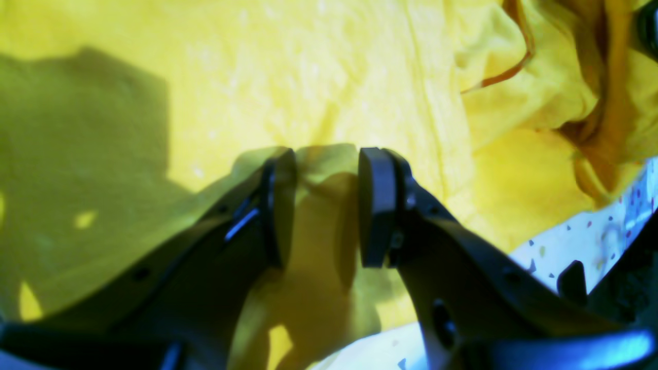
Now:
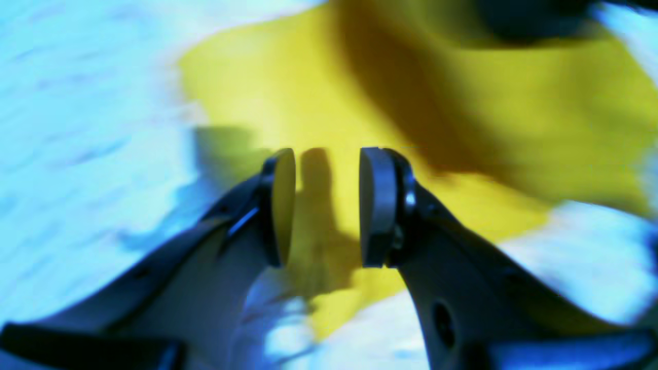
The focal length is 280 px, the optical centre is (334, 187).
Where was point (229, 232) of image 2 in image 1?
on the gripper
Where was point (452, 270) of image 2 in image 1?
on the gripper
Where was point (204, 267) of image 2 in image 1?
on the gripper
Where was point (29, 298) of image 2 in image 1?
out of view
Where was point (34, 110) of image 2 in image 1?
out of view
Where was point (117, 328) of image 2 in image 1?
on the gripper
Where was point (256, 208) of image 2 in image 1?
on the gripper
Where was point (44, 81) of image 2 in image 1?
out of view
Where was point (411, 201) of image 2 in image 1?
on the gripper
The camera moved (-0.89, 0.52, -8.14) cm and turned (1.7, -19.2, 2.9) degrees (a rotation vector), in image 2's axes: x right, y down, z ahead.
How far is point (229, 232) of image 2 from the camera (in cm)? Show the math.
In image 1: it moves with the camera, so can't triangulate
Depth ≈ 7.9 cm
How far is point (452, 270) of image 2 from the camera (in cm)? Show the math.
In image 1: it moves with the camera, so can't triangulate
Depth ≈ 7.0 cm
